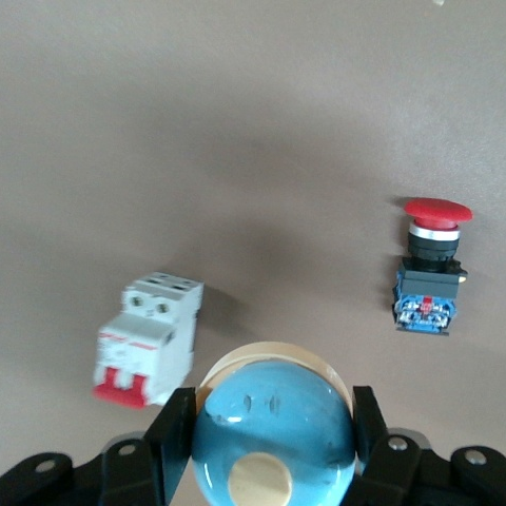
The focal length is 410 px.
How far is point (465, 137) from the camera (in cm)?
24.2
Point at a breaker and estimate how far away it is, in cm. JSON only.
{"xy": [146, 345], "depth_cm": 23.5}
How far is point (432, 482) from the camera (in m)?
0.103
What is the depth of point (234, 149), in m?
0.262
